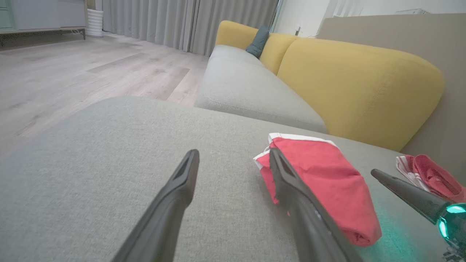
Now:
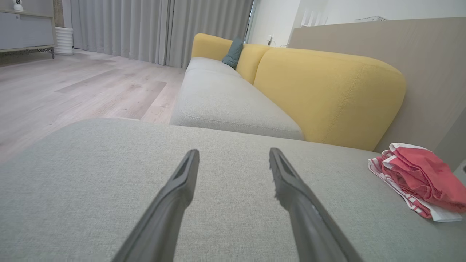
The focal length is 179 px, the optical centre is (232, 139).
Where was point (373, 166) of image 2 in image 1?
[401, 164]
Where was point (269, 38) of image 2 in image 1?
[297, 28]
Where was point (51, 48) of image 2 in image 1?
[82, 30]
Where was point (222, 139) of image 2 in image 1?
[247, 124]
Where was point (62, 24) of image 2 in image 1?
[94, 7]
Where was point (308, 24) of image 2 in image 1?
[341, 14]
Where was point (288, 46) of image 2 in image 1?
[317, 37]
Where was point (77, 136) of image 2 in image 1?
[113, 110]
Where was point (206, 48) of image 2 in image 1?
[231, 35]
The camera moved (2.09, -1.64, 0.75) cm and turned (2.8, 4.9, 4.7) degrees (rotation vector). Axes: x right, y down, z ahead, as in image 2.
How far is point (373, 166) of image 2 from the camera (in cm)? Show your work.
Same point in image 1: (401, 164)
Lens distortion: too large to triangulate
Depth ≈ 45.2 cm
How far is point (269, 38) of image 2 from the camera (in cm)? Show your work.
Same point in image 1: (297, 28)
Lens distortion: small
With the camera's turn undone = (297, 28) rotated by (-2.8, -4.9, -4.7) degrees = (270, 38)
Disparity in x = 270 - 269 = 1 px, too small to triangulate
Depth ≈ 227.0 cm
